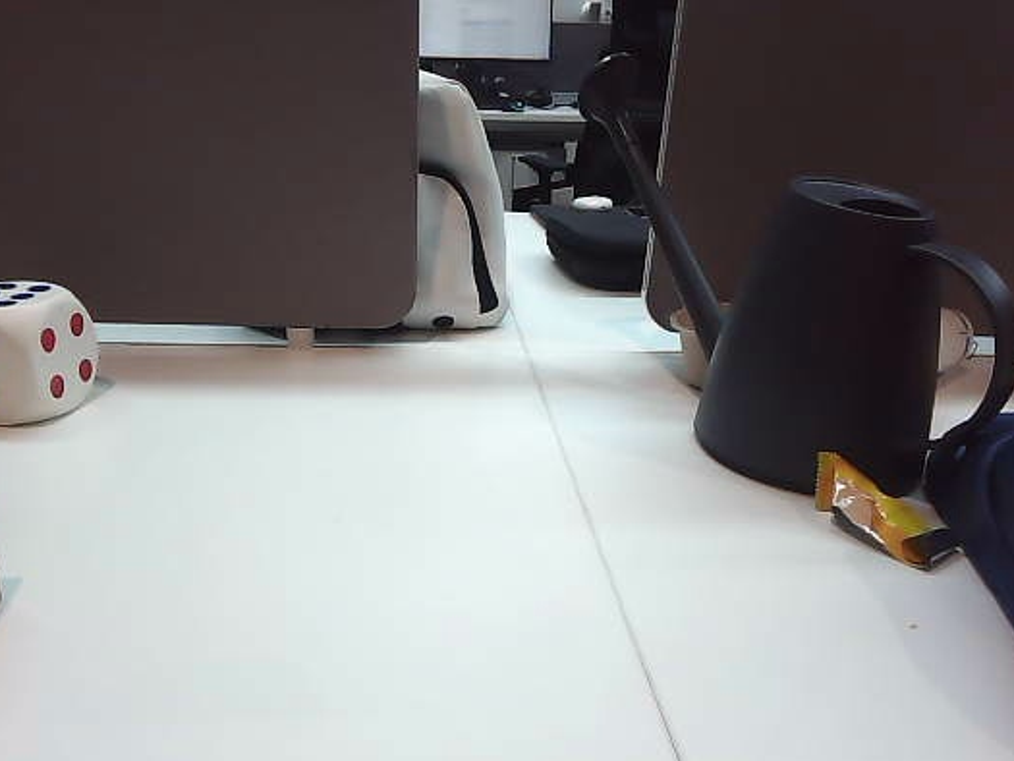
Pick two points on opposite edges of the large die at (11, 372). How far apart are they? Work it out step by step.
True size ≈ 10.3 cm
Edge pixels: (11, 281), (11, 425)
Size in the image = 425 − 281 = 144 px
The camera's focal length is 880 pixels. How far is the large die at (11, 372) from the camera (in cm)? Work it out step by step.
Depth = focal length × true size ÷ size in the image = 880 × 10.3 ÷ 144 = 62.9 cm
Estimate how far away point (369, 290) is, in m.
0.74
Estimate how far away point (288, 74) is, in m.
0.66
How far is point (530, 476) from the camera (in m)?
0.55
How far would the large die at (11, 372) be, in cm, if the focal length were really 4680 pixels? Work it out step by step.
Depth = focal length × true size ÷ size in the image = 4680 × 10.3 ÷ 144 = 334.8 cm
